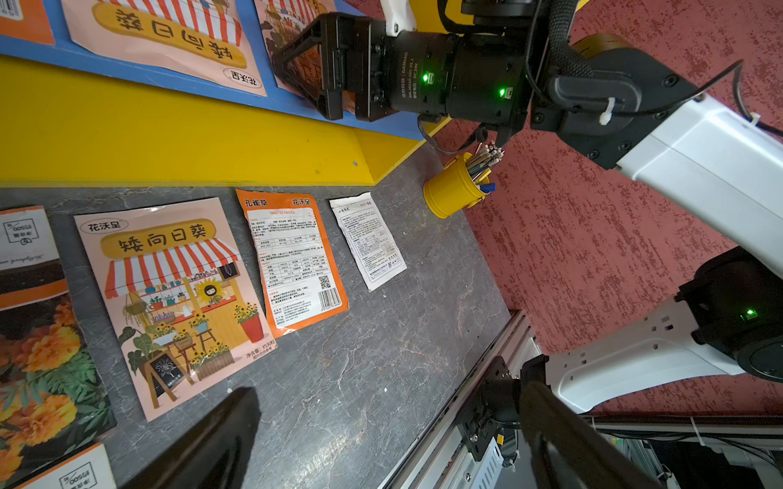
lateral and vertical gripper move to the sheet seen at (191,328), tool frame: left 7.3 inches, then down 3.8 inches
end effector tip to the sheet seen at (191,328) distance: 9.8 inches
